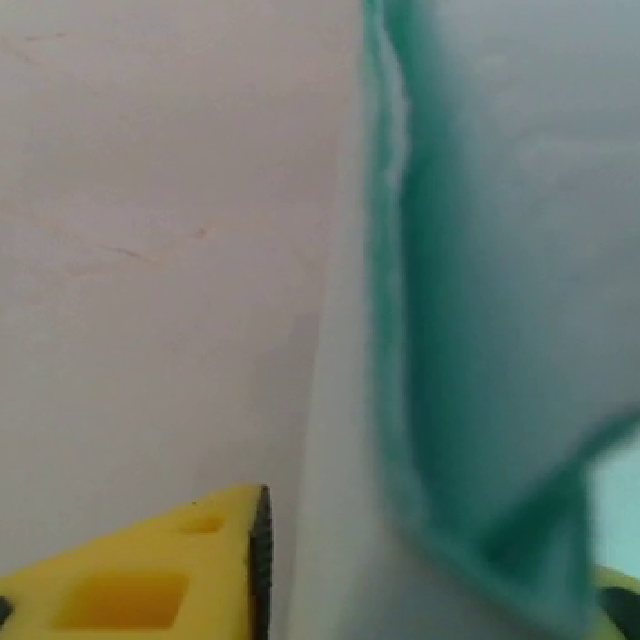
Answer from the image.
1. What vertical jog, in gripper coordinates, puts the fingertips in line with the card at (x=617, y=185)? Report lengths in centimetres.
2.7 centimetres up
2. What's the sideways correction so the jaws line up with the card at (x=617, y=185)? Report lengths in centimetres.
5.7 centimetres to the right
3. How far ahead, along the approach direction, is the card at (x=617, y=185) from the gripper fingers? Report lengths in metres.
0.053 metres
